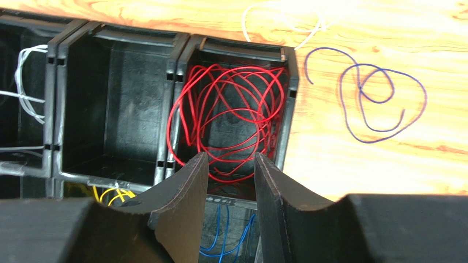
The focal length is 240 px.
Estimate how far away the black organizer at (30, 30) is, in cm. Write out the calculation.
Real size: about 18.3 cm
Edges: (22, 175), (43, 15)
Size in the image = sqrt((43 - 22)^2 + (175 - 15)^2) = 161 px
Depth = focal length * real size / size in the image = 240 * 18.3 / 161 = 27.3 cm
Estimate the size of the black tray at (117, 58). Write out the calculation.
Real size: about 18.2 cm
Edges: (105, 187), (125, 26)
Size in the image = sqrt((125 - 105)^2 + (187 - 26)^2) = 162 px
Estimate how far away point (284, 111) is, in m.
0.233
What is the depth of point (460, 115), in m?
0.302
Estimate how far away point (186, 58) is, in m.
0.234
